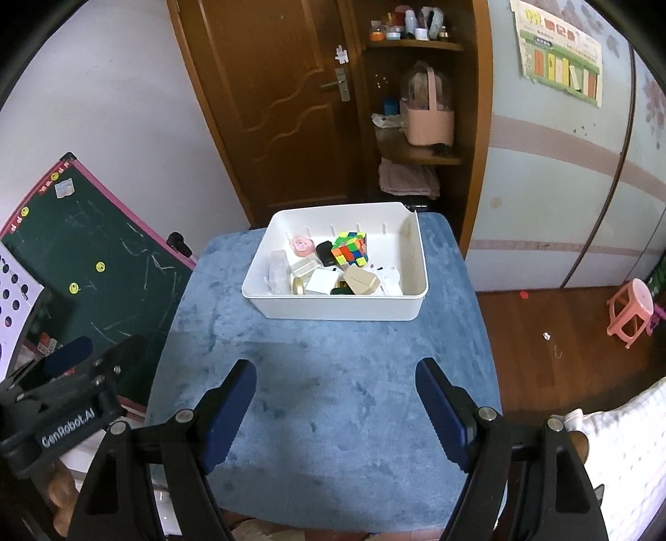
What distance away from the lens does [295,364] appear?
0.416 m

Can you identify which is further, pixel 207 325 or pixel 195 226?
pixel 195 226

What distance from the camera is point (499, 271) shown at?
1040 mm

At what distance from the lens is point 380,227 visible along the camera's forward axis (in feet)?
1.817

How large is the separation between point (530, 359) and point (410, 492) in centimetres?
102.6

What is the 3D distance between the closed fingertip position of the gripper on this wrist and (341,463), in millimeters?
271

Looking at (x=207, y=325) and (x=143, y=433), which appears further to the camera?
(x=207, y=325)

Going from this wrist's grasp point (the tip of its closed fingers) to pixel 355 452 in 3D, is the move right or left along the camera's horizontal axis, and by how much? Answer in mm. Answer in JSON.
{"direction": "right", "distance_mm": 25}

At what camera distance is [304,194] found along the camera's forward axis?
4.951ft

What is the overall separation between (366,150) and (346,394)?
126.5cm

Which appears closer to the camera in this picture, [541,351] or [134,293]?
[134,293]

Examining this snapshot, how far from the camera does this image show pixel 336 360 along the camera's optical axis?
40.9cm

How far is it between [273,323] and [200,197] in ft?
3.505

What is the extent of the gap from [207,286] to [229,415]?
56.4cm

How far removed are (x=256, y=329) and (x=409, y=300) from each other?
28.6cm

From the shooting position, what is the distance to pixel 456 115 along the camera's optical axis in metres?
0.652

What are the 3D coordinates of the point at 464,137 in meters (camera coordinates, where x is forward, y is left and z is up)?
(0.647, -0.416, 0.510)

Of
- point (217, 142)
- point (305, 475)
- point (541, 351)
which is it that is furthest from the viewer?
point (217, 142)

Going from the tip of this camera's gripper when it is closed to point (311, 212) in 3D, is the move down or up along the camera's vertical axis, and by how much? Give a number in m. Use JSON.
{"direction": "up", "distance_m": 0.217}

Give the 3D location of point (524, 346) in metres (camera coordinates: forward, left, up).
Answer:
(0.959, -0.884, -0.246)

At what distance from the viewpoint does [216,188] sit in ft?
4.201

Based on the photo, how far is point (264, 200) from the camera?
1.555 meters

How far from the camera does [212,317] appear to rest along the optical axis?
50.7 centimetres

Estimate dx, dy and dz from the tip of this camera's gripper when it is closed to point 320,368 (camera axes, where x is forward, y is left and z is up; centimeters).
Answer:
(27.5, 2.7, -8.4)

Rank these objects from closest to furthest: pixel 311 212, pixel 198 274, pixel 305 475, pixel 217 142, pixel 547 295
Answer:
pixel 305 475 → pixel 311 212 → pixel 198 274 → pixel 547 295 → pixel 217 142

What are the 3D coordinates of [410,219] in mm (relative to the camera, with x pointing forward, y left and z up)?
(515, -155, 158)

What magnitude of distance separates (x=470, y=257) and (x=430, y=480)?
945 mm
